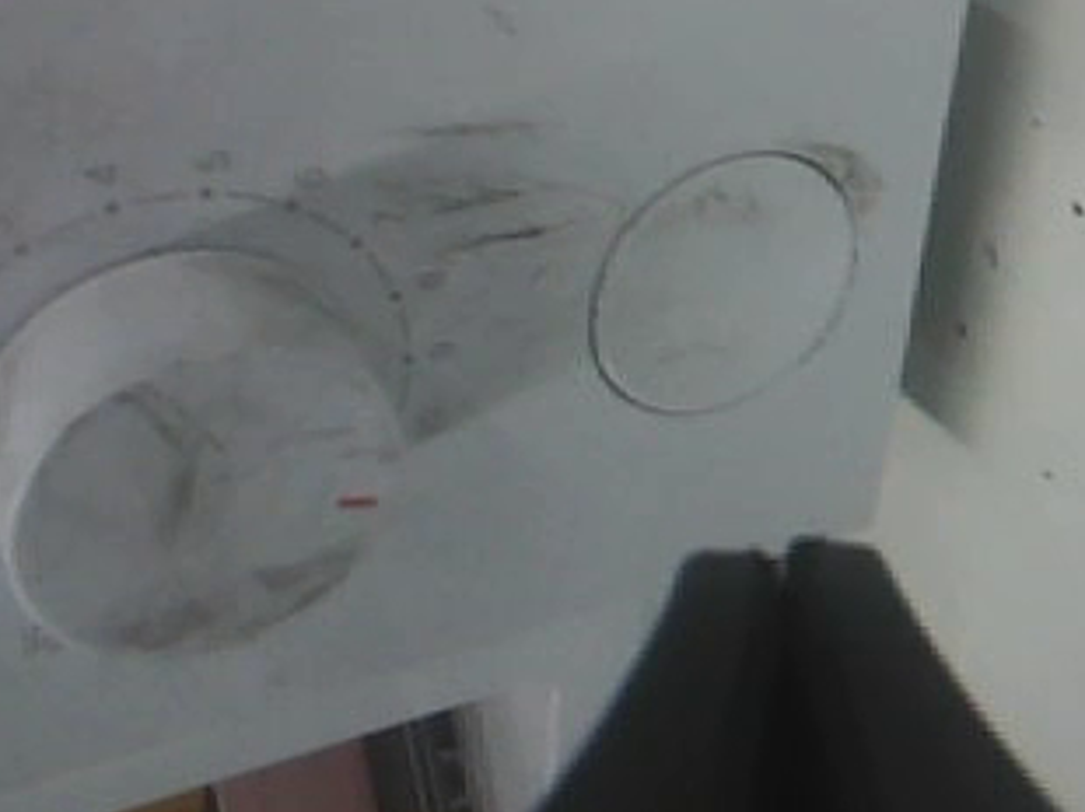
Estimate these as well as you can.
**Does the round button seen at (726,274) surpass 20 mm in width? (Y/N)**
Y

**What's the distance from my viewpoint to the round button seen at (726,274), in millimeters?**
206 mm

